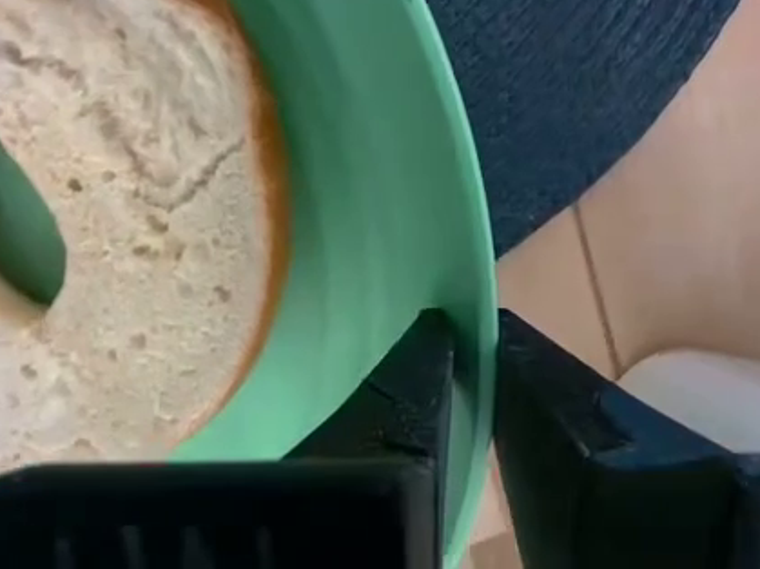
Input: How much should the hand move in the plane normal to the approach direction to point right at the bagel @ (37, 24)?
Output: left by 3.2 inches; up by 2.2 inches
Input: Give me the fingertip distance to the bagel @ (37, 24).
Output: 3.9 inches
